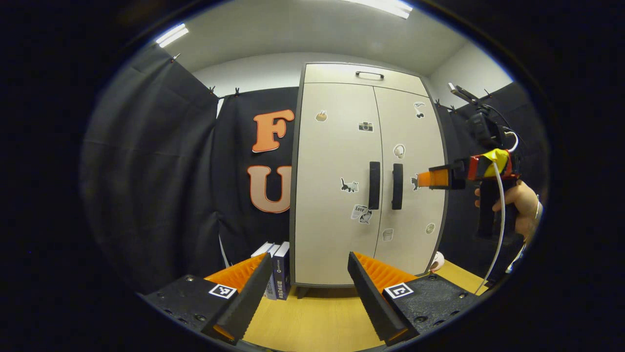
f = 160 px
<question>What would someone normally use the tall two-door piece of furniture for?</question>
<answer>It is normally used for storing things behind closed doors.</answer>
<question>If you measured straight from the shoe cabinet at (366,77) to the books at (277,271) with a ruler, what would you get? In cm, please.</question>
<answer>88.9 centimeters</answer>
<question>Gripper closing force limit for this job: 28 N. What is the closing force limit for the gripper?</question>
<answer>28 N</answer>
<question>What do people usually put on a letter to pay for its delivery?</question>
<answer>A postage stamp</answer>
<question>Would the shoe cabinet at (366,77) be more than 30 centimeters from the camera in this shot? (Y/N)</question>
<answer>Y</answer>
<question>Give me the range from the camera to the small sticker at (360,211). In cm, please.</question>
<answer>44.2 centimeters</answer>
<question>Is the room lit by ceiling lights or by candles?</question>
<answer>Ceiling lights</answer>
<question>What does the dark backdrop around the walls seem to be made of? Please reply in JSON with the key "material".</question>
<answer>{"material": "fabric"}</answer>
